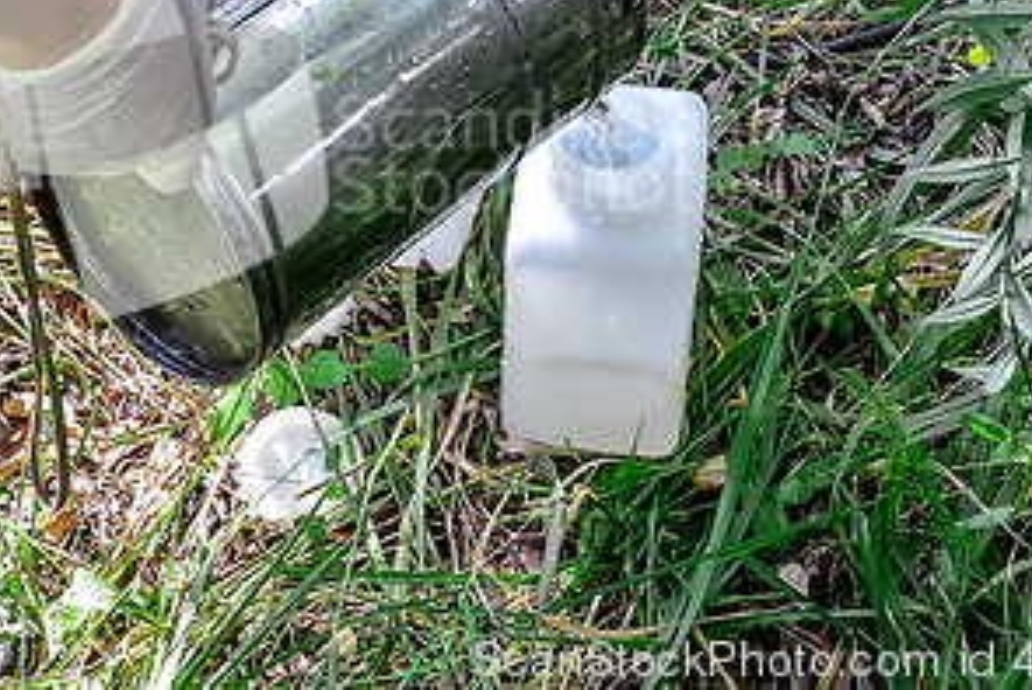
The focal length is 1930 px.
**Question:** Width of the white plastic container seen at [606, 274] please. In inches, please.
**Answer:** 4.3 in

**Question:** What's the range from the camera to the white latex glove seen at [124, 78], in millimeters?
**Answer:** 887 mm

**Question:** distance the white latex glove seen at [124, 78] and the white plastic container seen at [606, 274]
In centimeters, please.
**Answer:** 36.0 cm

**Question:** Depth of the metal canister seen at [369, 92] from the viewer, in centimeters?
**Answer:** 98.6 cm

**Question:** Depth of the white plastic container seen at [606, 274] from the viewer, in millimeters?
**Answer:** 1117 mm

